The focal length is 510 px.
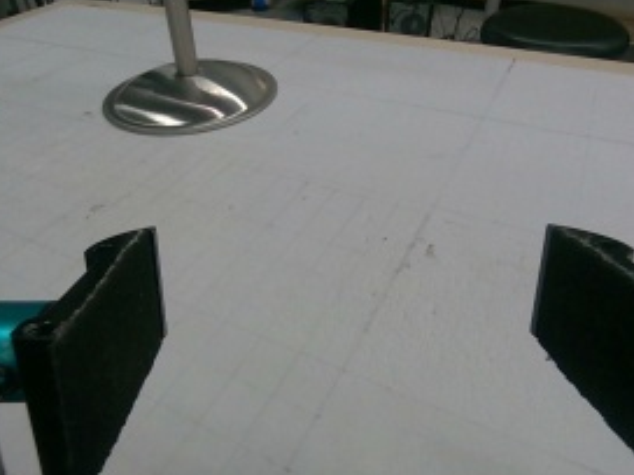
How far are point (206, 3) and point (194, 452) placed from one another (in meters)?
3.259

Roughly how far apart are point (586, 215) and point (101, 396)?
28.8cm

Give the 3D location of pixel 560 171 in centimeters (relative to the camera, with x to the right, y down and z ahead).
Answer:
(15.5, -4.2, 32.8)

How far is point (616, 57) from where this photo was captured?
3.589 feet

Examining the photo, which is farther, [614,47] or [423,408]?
[614,47]

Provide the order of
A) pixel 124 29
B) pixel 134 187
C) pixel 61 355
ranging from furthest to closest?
pixel 124 29 → pixel 134 187 → pixel 61 355

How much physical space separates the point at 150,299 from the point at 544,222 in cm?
25.1

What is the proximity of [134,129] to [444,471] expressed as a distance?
32.1 centimetres

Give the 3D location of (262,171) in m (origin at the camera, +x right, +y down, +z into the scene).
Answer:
(-0.037, -0.044, 0.334)

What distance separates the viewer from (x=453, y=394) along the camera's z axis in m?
0.204

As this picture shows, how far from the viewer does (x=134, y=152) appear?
1.177 ft

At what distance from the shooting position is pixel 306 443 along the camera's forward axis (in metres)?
0.188

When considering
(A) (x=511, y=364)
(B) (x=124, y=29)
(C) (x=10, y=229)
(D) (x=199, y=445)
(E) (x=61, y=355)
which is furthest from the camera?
(B) (x=124, y=29)

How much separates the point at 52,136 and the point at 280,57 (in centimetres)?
22.8

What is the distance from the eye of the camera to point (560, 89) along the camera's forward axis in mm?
422

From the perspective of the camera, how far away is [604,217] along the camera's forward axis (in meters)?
0.290

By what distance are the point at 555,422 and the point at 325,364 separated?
0.297 ft

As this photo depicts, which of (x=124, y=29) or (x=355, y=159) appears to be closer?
(x=355, y=159)

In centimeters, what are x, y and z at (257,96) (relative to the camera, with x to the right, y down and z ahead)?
(-5.0, -11.7, 41.8)

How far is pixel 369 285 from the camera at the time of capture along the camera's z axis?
0.825ft

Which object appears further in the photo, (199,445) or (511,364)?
(511,364)

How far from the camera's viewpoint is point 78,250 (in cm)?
27.6

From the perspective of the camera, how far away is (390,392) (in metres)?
0.205
